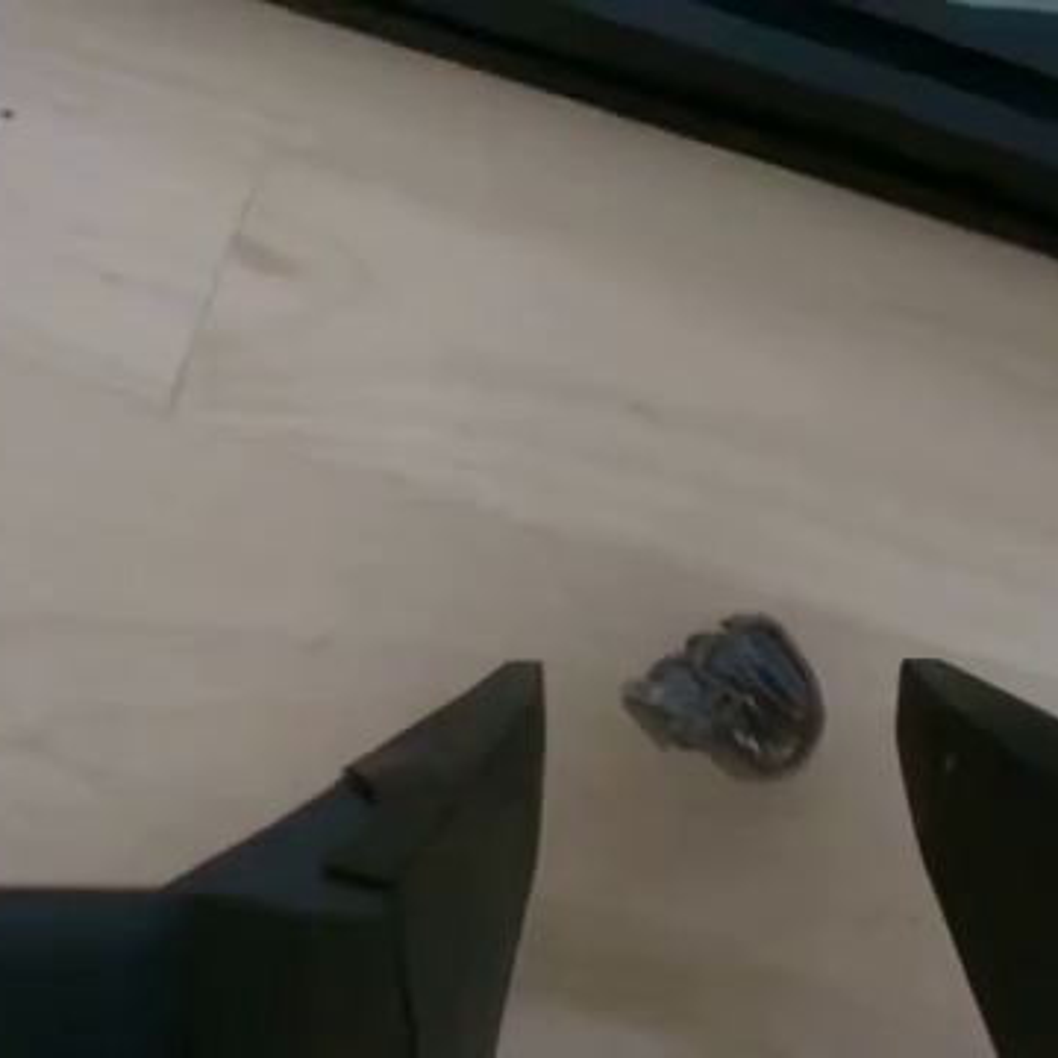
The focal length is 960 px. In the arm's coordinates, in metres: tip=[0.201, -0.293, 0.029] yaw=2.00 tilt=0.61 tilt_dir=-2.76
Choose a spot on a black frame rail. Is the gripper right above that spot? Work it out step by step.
Black frame rail: at (912, 133)
Where the gripper would land: (696, 705)
Error right in the picture ≈ 0.032 m
Error up in the picture ≈ 0.081 m
Picture right, in the arm's axes = (cos(yaw), sin(yaw)) = (cos(2.00), sin(2.00)) = (-0.416, 0.909)
Picture up, in the arm's axes = (-sin(yaw), cos(yaw)) = (-0.909, -0.416)
Move = error right × picture right + error up × picture up = 0.032 × (-0.416, 0.909) + 0.081 × (-0.909, -0.416) = (-0.087, -0.005) m
Target = tip + move = (0.201, -0.293) + (-0.087, -0.005) = (0.114, -0.298) m
Distance to move = √((-0.087)² + (-0.005)²) = 0.087 m
Lined up (within 0.02 m)? 0.087 ≥ 0.02, so no
